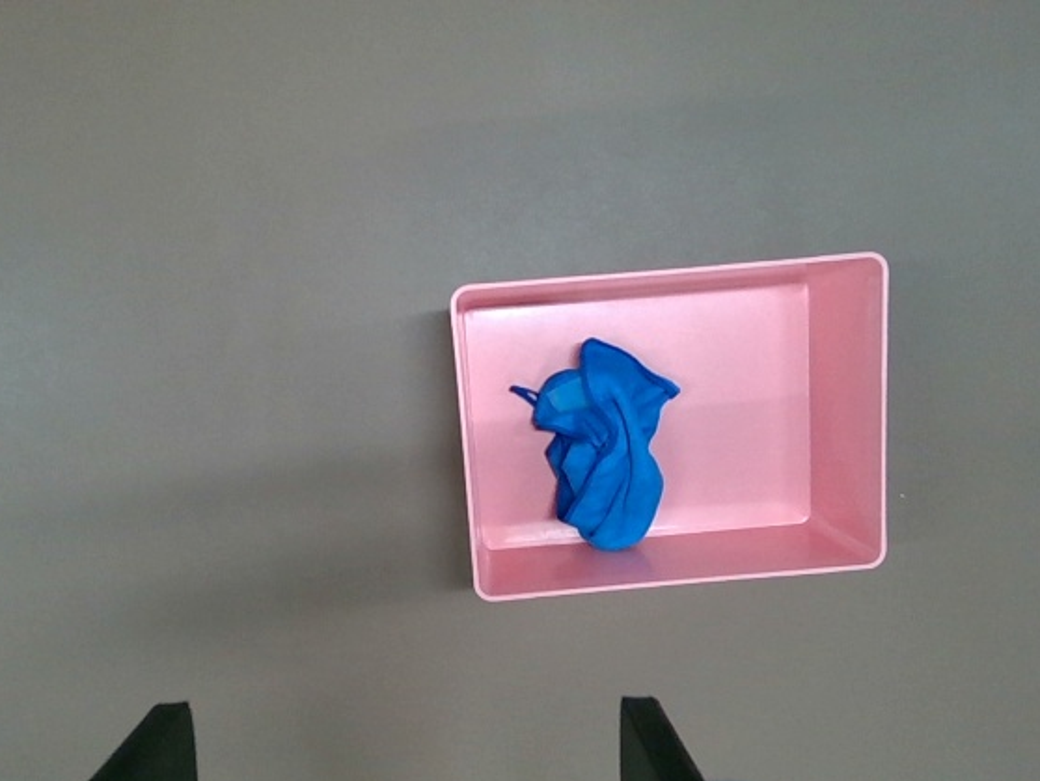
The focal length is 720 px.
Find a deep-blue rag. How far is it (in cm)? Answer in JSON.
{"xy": [602, 409], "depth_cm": 61.0}
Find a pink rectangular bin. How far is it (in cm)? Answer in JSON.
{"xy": [772, 437], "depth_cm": 63.8}
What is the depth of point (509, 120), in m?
0.596
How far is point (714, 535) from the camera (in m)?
0.642
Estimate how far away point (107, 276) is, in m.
0.621
